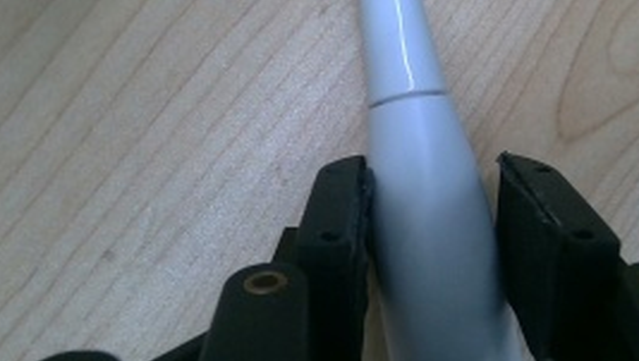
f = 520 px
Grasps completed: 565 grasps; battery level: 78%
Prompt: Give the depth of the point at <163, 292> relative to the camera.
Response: 11.5 cm

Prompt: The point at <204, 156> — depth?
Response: 11.6 cm

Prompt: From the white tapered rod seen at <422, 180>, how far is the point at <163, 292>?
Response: 6.3 cm

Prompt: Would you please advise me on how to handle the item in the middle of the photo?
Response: Please grip it gently but firmly on both sides, as its smooth surface could slip.

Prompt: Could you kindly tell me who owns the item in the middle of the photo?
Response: I'm sorry, but I can't tell who owns it from the photo.

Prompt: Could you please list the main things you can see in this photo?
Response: A white tapered object, black gripper jaws, a wood-grain surface

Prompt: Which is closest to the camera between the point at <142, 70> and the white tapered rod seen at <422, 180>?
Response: The white tapered rod seen at <422, 180>

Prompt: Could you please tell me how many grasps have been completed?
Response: 565 grasps

